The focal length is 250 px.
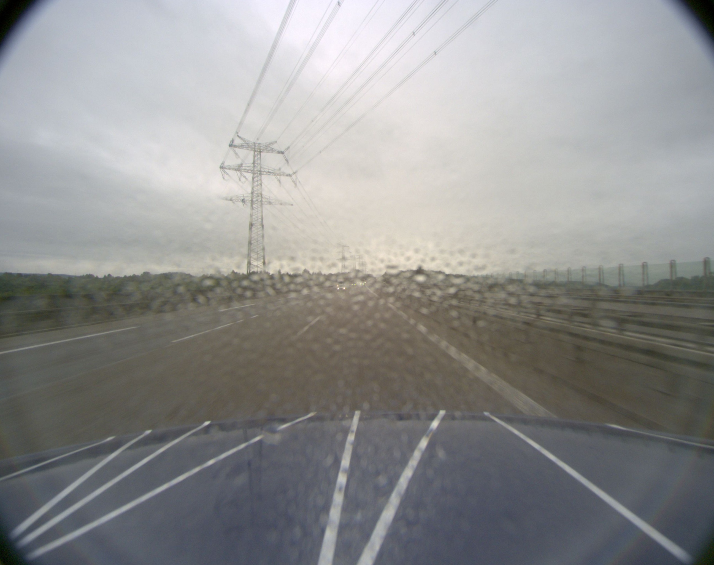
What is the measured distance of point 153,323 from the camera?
1257 cm

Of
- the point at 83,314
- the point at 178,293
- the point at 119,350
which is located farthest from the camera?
the point at 178,293

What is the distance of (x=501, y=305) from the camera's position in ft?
34.7

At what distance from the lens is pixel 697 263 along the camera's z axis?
61.8 ft

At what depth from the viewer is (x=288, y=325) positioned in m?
10.7

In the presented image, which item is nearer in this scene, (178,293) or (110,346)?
(110,346)

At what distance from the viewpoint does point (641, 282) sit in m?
22.5

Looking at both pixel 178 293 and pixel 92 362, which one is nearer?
pixel 92 362

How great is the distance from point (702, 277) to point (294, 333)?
29441 millimetres

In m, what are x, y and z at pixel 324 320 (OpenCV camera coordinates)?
(-1.59, 1.63, 11.61)

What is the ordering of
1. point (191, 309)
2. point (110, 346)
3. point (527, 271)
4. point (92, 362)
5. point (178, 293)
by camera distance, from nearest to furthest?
point (92, 362) < point (110, 346) < point (191, 309) < point (178, 293) < point (527, 271)

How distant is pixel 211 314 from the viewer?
15.6 meters

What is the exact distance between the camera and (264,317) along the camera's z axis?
13425 mm

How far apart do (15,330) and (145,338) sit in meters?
7.13

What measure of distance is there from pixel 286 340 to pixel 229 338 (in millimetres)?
2253

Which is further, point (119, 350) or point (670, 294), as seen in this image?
point (670, 294)

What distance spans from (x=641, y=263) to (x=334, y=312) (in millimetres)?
28339

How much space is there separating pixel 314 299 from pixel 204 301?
10.9 m

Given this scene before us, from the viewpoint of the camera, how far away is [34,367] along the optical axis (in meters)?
5.75

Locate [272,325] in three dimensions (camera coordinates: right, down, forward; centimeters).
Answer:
(-371, 171, 1083)

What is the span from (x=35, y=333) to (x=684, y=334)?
20.3 meters

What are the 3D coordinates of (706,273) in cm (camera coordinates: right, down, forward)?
(2566, -87, 1849)

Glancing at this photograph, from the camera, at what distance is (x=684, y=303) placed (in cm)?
1876
